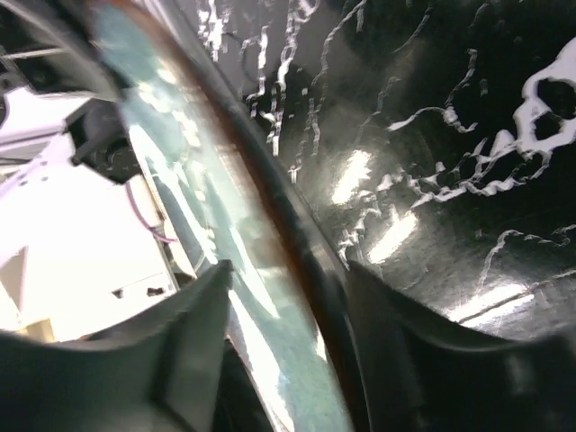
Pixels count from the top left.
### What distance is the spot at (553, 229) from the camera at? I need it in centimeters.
13.6 cm

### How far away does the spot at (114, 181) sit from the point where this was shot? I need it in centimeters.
38.3 cm

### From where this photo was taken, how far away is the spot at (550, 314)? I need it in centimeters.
14.9 cm

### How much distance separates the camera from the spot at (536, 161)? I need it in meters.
0.134 m

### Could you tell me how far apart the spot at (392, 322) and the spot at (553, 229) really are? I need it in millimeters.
98 mm

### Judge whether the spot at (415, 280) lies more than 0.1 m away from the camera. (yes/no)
yes

